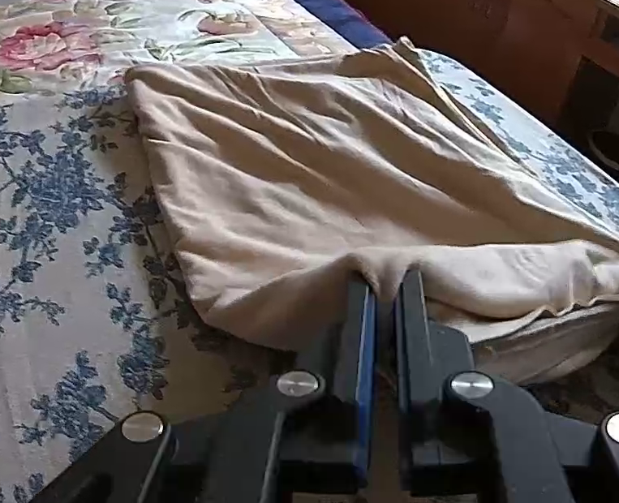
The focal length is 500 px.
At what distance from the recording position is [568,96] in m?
1.25

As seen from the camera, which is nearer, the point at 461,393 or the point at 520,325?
the point at 461,393

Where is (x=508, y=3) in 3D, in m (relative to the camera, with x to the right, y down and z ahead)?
(0.589, -0.738, 1.292)

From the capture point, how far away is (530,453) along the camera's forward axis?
0.06 meters

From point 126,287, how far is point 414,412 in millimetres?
188

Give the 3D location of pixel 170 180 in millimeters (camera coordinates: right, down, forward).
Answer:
(-78, -37, 272)

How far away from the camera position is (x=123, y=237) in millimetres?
257

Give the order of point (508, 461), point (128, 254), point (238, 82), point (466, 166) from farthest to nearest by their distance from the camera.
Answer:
1. point (238, 82)
2. point (466, 166)
3. point (128, 254)
4. point (508, 461)

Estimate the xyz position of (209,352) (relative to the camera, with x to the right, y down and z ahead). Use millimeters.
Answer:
(-45, 46, 219)

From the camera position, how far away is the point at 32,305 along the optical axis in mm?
217

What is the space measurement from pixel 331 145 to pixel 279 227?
0.226ft

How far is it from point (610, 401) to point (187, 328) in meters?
0.20

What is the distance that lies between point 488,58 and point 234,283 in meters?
1.49

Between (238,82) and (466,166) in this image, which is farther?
(238,82)

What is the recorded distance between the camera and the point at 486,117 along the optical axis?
380 millimetres

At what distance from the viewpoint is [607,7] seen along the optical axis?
1.02m

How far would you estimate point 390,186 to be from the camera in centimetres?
28.2

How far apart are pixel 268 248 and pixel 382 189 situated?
0.262ft

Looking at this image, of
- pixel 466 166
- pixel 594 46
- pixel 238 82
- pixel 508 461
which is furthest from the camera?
pixel 594 46

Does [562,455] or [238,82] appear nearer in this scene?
[562,455]

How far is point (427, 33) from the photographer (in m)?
1.61

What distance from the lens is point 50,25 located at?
1008 mm

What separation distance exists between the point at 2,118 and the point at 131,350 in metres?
0.22
